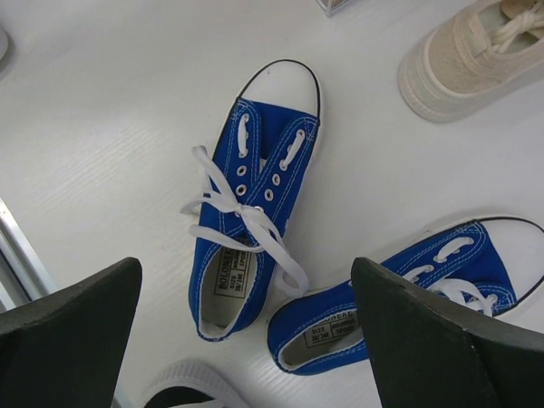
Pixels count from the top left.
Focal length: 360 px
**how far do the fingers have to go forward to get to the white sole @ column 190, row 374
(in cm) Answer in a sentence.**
In the pointing direction, the distance still to close between the jaws and the white sole @ column 190, row 374 is 1.2 centimeters.

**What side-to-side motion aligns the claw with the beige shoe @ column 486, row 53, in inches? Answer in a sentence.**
Relative to the jaws, the side-to-side position of the beige shoe @ column 486, row 53 is 7.0 inches right.

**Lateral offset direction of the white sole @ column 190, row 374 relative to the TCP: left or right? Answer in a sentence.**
To bring the tool in line with the white sole @ column 190, row 374, nudge it left.

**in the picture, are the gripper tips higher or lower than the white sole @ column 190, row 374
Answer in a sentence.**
The gripper tips are higher in the picture.

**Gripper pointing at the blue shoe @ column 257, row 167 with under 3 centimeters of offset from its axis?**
no

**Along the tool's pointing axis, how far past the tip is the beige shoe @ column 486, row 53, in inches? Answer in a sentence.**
The approach depth from the fingertips to the beige shoe @ column 486, row 53 is about 7.2 inches.

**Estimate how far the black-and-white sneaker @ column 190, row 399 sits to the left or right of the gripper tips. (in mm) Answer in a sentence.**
The horizontal offset in the image from the tool tip to the black-and-white sneaker @ column 190, row 399 is 44 millimeters left.

